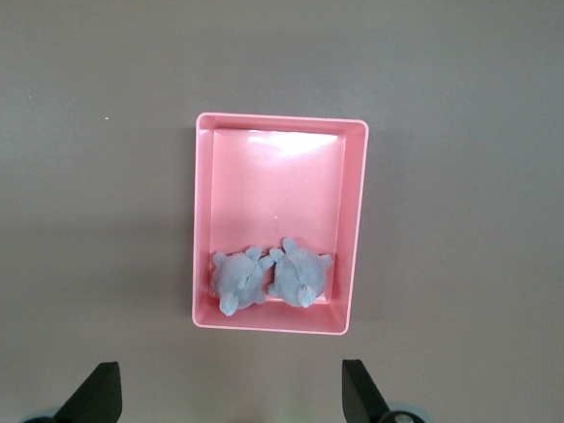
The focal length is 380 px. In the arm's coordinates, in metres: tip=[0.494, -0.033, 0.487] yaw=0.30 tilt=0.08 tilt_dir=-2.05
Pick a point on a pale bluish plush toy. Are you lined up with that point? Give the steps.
Pale bluish plush toy: pixel (299, 281)
Spot straight below the gripper: (262, 216)
Gap right in the image ~ 0.060 m
Gap up in the image ~ -0.095 m
Image right, in the arm's axes = (cos(yaw), sin(yaw)) = (cos(0.30), sin(0.30)) = (0.955, 0.296)
Image up, in the arm's axes = (-sin(yaw), cos(yaw)) = (-0.296, 0.955)
Move = gap right * image right + gap up * image up = 0.060 * (0.955, 0.296) + (-0.095) * (-0.296, 0.955) = (0.085, -0.073) m
Target = tip + move = (0.494, -0.033) + (0.085, -0.073) = (0.579, -0.106) m
Length of the move = sqrt(0.085**2 + (-0.073)**2) = 0.112 m
Lined up (within 0.02 m)? 0.112 >= 0.02, so no
